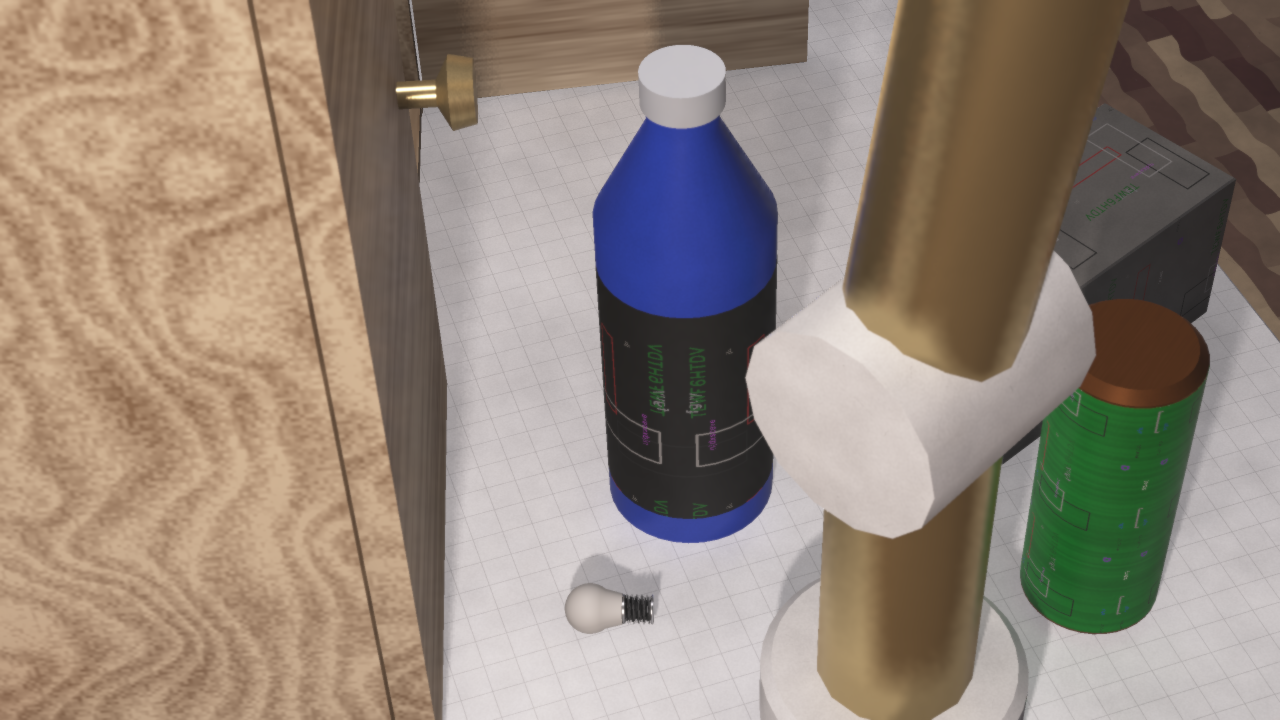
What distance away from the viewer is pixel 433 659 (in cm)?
75.4

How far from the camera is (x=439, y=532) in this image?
0.813 m

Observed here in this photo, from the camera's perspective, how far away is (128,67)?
53.0 centimetres

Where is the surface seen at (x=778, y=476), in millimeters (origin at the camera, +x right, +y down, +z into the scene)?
(57, 48, 860)

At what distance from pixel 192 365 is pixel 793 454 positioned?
185mm

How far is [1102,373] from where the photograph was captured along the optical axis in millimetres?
709

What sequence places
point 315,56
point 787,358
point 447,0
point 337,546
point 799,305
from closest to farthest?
1. point 315,56
2. point 787,358
3. point 337,546
4. point 799,305
5. point 447,0

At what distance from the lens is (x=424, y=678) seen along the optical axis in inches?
28.62

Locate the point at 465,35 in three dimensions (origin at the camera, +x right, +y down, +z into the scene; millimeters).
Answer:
(-85, -159, 1013)

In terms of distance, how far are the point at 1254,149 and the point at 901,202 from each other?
1993mm

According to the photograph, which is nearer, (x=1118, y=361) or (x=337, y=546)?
(x=337, y=546)

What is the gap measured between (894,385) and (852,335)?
0.020m

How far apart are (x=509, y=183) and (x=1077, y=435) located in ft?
1.198

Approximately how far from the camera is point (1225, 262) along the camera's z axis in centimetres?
229.8

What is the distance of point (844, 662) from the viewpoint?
71.8cm

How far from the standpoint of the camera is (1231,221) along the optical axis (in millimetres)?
2346

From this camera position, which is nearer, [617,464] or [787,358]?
[787,358]

